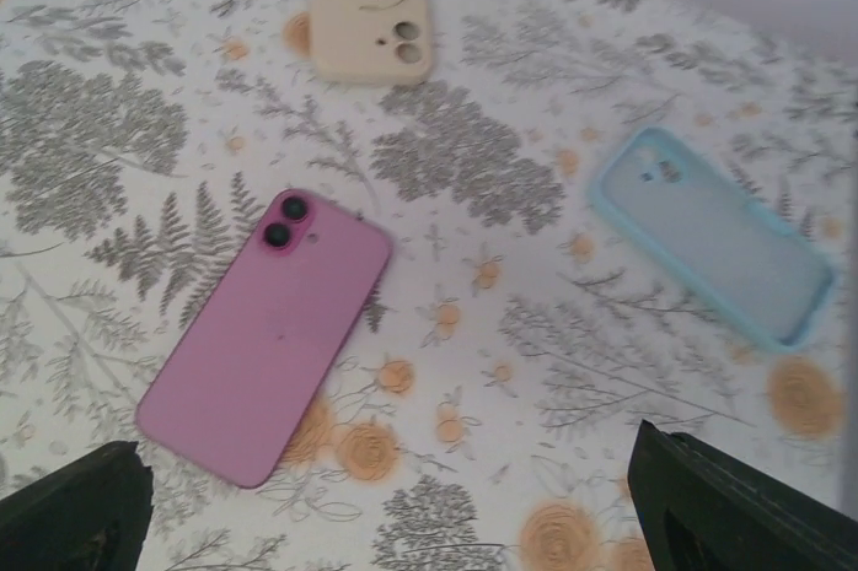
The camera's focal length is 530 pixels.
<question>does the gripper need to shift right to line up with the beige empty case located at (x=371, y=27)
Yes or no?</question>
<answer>no</answer>
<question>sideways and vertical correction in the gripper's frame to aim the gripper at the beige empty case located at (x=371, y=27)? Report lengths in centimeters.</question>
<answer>2.2 cm left; 7.4 cm up</answer>
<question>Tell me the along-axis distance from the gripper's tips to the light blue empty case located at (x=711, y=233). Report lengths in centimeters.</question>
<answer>24.3 cm</answer>
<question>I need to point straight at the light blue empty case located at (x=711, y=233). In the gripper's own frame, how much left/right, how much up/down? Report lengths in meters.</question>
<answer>0.192 m right; 0.043 m down</answer>
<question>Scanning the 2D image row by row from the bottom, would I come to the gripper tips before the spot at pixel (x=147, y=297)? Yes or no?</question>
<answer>yes</answer>
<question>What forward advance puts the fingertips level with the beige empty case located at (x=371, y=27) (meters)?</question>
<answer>0.297 m</answer>
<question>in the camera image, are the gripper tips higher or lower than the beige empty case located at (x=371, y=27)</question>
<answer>lower</answer>
